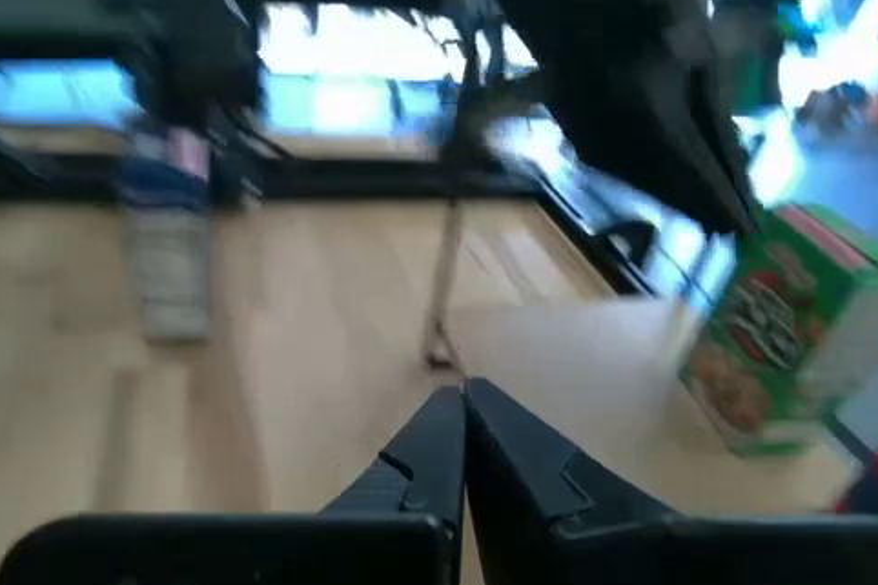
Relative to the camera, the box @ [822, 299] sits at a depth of 10.6 inches.
